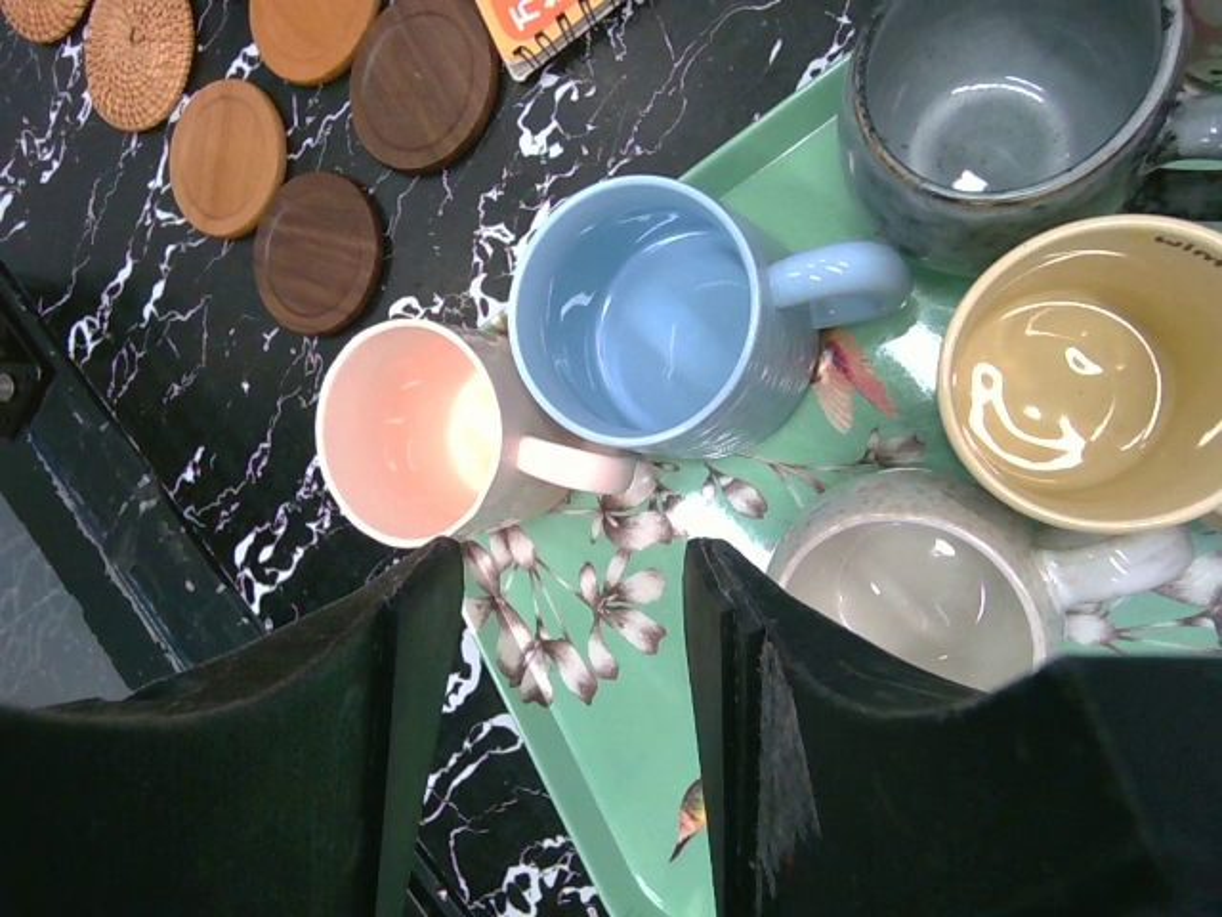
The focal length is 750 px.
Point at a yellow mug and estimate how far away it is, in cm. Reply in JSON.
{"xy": [1079, 367], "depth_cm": 26.3}
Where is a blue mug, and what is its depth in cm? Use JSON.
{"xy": [663, 323], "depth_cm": 33.3}
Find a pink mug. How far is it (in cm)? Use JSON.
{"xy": [434, 440], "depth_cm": 35.8}
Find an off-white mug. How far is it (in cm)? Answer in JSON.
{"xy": [905, 554], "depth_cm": 29.4}
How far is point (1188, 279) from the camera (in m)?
0.198
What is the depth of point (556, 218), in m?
0.259
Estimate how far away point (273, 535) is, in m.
0.441
